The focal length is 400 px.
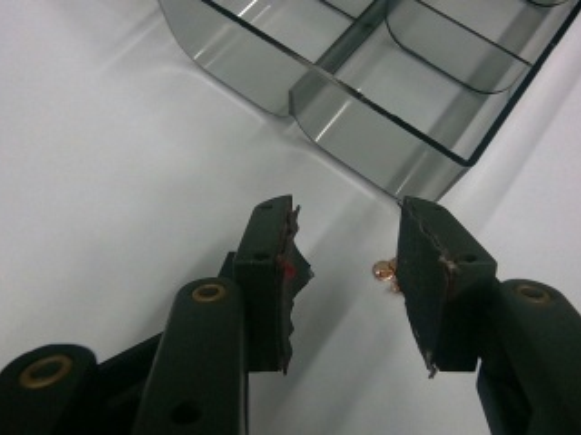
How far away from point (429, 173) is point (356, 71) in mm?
69

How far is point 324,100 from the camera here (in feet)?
0.40

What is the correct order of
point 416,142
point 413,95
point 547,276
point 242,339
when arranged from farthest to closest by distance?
point 413,95
point 547,276
point 416,142
point 242,339

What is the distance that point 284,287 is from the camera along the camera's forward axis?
76mm

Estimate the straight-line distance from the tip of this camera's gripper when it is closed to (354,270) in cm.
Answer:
3.1

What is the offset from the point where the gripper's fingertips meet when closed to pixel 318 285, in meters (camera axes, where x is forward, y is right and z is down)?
(0.026, -0.005, 0.016)

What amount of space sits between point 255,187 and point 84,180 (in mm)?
65

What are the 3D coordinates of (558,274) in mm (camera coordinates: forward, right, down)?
(138, 98, 21)

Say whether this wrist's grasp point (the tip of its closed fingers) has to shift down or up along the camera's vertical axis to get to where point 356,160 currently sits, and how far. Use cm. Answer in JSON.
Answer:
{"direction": "up", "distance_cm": 2.8}

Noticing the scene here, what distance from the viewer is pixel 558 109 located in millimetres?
159

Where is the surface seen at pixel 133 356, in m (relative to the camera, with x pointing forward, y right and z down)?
(0.066, -0.026, 0.023)

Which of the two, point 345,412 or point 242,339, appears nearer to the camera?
point 242,339

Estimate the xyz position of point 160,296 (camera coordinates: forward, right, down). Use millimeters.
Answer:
(140, -45, 28)

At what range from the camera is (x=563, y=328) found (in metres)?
0.06

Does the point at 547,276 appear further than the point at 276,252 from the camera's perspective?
Yes

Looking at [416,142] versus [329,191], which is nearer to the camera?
[416,142]

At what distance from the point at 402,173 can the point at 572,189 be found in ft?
0.25

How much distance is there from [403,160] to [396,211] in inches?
1.24

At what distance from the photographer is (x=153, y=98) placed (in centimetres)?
16.5

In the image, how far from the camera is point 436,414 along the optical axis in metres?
0.12

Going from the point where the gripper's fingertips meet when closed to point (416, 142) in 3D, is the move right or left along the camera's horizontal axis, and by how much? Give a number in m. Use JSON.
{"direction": "right", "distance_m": 0.019}

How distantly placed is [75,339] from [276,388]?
7.0 centimetres

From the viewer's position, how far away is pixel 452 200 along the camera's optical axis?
148 mm

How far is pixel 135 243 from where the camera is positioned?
14.6 centimetres

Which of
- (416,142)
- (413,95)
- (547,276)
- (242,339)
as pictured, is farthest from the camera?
(413,95)

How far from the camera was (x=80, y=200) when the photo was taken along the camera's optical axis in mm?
152
